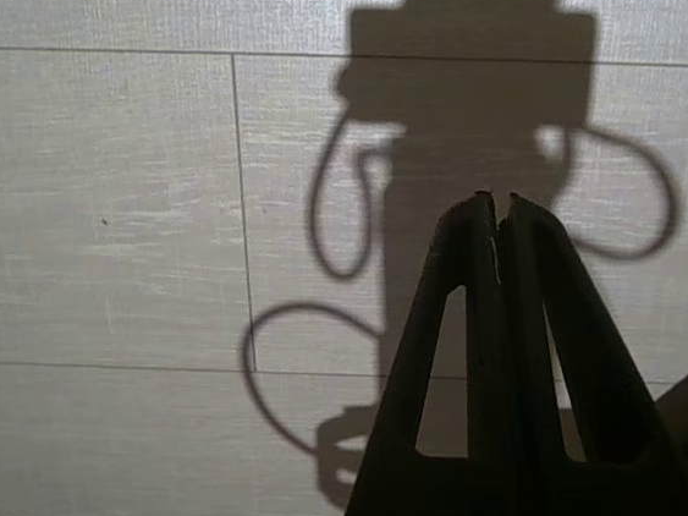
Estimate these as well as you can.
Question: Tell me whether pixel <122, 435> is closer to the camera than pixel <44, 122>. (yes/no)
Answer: No

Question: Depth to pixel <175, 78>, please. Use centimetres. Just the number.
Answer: 43.6

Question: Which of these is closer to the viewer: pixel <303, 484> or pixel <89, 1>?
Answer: pixel <89, 1>

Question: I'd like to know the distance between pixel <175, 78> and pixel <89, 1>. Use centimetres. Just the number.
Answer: 5.6

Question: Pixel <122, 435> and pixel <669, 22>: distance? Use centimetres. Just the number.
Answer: 41.8

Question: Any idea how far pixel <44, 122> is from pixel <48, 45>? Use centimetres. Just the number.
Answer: 4.3

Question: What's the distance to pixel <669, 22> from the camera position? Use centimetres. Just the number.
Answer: 39.4

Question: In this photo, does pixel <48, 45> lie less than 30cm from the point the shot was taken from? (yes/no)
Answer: No

